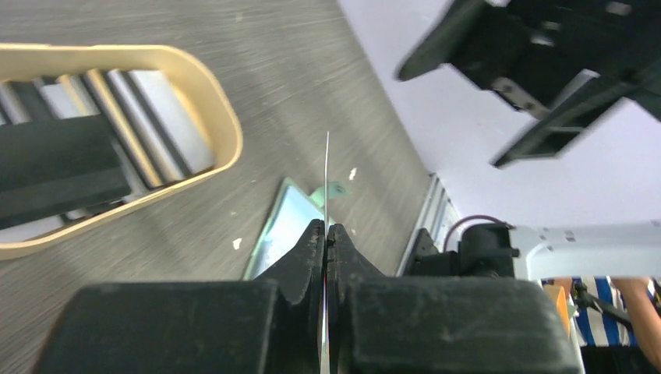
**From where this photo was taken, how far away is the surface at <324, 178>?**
I'd say 427 millimeters.

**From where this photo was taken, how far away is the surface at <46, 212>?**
I'd say 180 millimeters.

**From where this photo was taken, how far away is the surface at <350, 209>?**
I'd say 452 millimeters.

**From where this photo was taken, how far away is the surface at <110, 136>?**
I'd say 212 millimeters.

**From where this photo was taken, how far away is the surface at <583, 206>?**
I'd say 675 millimeters.

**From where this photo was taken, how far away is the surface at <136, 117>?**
I'd say 229 millimeters.

